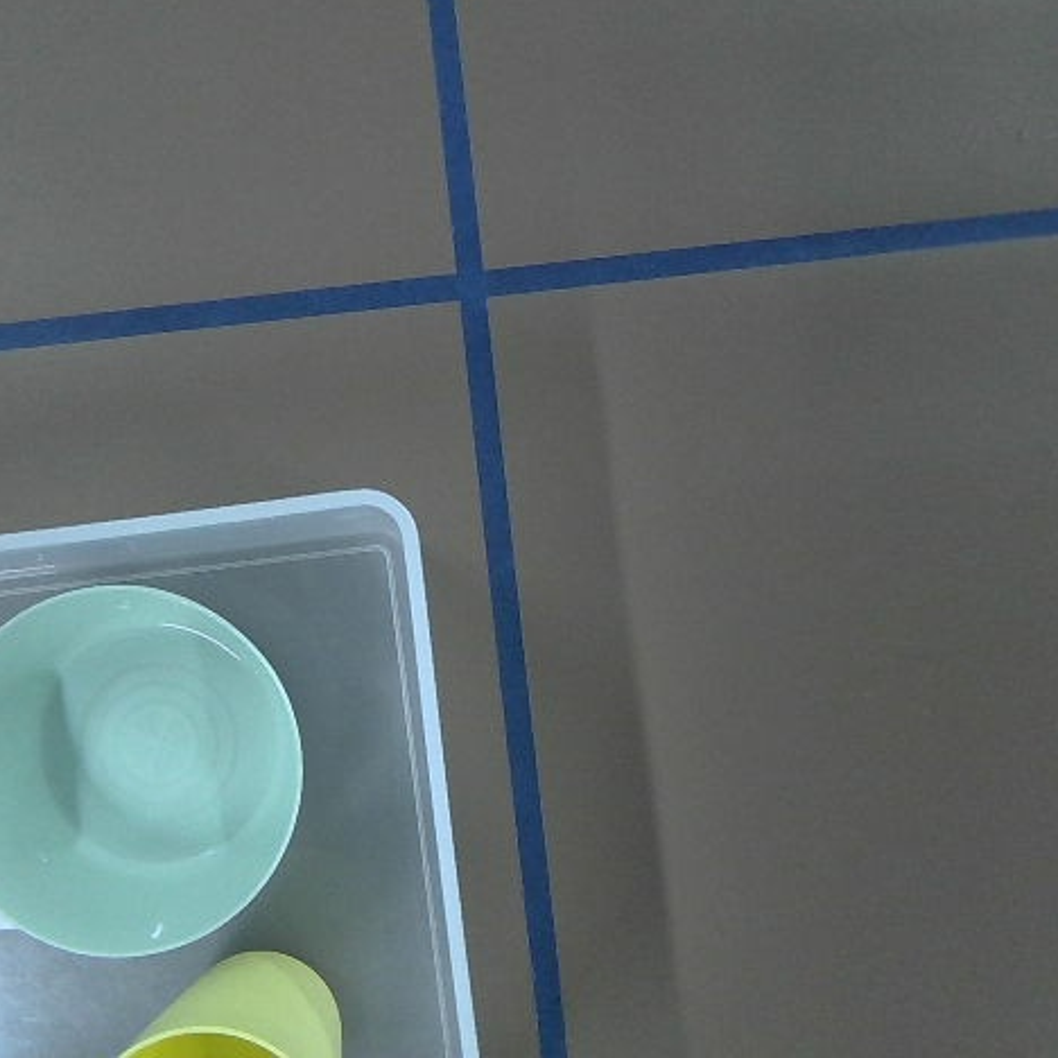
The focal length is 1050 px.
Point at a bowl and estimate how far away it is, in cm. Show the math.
Position in the image: (118, 742)
Edges: (117, 586), (117, 955)
Span in pixels = 955 − 586 = 369 px
Physical span ≈ 12.2 cm
Distance = focal length × physical span / span in pixels = 1050 × 12.2 / 369 = 34.7 cm
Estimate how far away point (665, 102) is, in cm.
38.3
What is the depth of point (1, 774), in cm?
36.4
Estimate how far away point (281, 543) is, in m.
0.379
